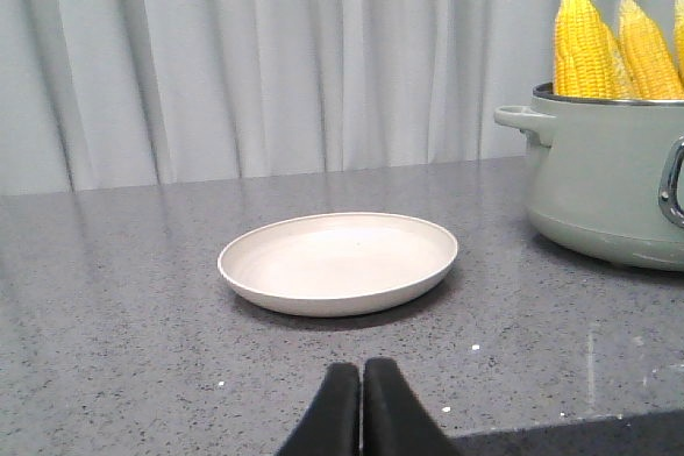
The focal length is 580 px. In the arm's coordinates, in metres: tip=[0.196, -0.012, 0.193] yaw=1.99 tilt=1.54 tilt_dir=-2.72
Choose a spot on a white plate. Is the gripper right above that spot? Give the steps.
White plate: at (329, 264)
Going straight down, the gripper lands at: (360, 401)
Error right in the picture ≈ -0.027 m
Error up in the picture ≈ 0.364 m
Picture right, in the arm's axes = (cos(yaw), sin(yaw)) = (cos(1.99), sin(1.99)) = (-0.407, 0.913)
Picture up, in the arm's axes = (-sin(yaw), cos(yaw)) = (-0.913, -0.407)
Move = error right × picture right + error up × picture up = -0.027 × (-0.407, 0.913) + 0.364 × (-0.913, -0.407) = (-0.321, -0.173) m
Goal = tip + move = (0.196, -0.012) + (-0.321, -0.173) = (-0.125, -0.185) m
Distance to move = √((-0.321)² + (-0.173)²) = 0.365 m
Lined up (within 0.02 m)? 0.365 ≥ 0.02, so no
